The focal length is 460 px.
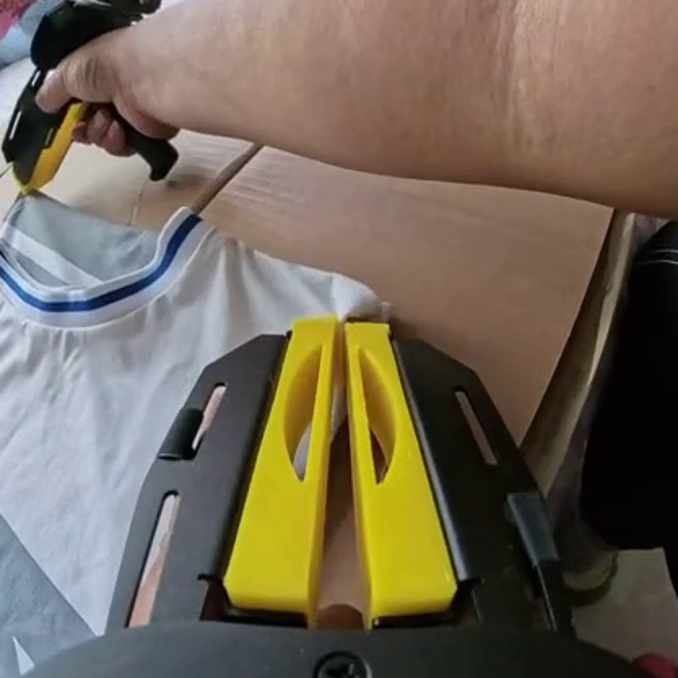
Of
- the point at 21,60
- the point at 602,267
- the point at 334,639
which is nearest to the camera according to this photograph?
the point at 334,639

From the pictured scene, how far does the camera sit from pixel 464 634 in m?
0.052

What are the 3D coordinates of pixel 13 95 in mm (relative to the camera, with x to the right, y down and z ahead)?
(-965, -717, 1031)

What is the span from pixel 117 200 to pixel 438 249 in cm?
30.9

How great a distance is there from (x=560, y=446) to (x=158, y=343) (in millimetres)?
222

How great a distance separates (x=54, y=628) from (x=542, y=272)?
1.096 feet

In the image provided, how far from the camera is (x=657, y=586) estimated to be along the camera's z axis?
62.5 centimetres

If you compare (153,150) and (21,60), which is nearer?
(153,150)

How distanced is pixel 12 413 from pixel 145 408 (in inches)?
5.18

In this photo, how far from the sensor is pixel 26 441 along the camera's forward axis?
26.3 centimetres

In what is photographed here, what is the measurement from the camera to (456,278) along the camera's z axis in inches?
9.60

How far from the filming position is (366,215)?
28.7cm

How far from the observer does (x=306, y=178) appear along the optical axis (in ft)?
1.064

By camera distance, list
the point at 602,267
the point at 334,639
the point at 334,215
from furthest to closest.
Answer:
the point at 334,215, the point at 602,267, the point at 334,639

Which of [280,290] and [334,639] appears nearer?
[334,639]

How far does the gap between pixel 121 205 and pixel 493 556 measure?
1.378ft

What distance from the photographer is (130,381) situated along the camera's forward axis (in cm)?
25.7

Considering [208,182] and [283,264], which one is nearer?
[283,264]

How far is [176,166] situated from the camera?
0.389 m

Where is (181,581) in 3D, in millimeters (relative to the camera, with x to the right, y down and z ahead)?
(-24, 38, 63)

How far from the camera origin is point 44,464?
0.250 meters

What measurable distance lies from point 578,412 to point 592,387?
0.061 ft

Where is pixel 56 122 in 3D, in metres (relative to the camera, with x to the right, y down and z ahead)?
(-0.233, -0.176, 0.307)
